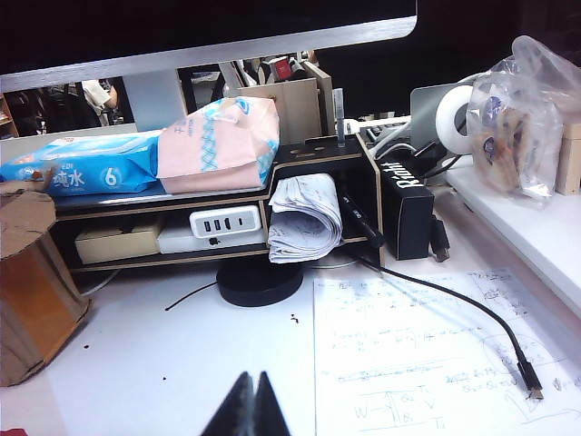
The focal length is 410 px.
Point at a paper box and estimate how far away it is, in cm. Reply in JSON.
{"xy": [45, 308], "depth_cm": 39.0}
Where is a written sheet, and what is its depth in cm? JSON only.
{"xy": [412, 362], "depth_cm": 34.4}
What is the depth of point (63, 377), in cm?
37.8
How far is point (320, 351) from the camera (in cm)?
36.8
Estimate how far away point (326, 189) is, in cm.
47.2
